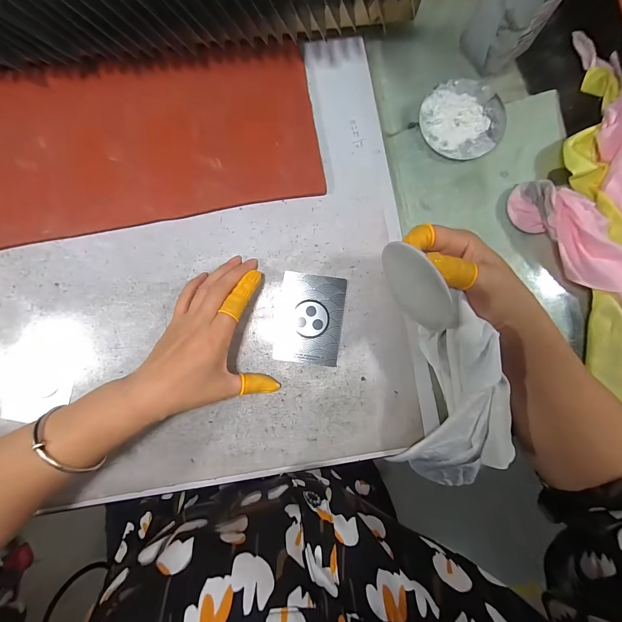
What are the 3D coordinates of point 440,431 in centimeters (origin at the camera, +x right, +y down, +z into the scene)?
(10.6, 9.9, 24.6)

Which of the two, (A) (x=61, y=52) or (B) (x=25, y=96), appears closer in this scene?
(A) (x=61, y=52)

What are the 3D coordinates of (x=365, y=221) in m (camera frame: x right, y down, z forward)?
(0.055, -0.089, 0.299)

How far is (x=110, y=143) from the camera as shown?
306 mm

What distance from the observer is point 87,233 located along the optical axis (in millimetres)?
307

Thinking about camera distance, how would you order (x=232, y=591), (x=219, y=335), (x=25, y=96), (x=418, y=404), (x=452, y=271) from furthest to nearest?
(x=25, y=96) > (x=418, y=404) > (x=219, y=335) > (x=452, y=271) > (x=232, y=591)

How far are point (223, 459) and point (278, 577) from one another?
6.23 inches

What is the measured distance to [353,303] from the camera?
29.5cm

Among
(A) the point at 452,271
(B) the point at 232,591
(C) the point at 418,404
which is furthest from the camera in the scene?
(C) the point at 418,404

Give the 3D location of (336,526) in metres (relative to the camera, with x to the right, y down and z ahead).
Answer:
(0.015, 0.134, 0.185)

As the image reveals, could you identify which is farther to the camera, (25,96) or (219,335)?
(25,96)

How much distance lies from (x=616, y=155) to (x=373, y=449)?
1.166 feet

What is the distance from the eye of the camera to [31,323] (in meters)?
0.306

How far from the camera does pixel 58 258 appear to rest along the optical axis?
1.022 ft

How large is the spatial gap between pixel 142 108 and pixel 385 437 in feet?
1.335

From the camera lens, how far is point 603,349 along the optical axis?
28.4cm

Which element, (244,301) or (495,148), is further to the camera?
(495,148)

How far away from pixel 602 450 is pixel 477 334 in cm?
12.6

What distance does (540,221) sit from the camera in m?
0.289

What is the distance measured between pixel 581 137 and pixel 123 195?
1.516 ft

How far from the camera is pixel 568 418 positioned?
0.769 ft

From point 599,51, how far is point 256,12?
1.119 ft

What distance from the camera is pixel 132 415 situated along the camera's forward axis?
230 mm
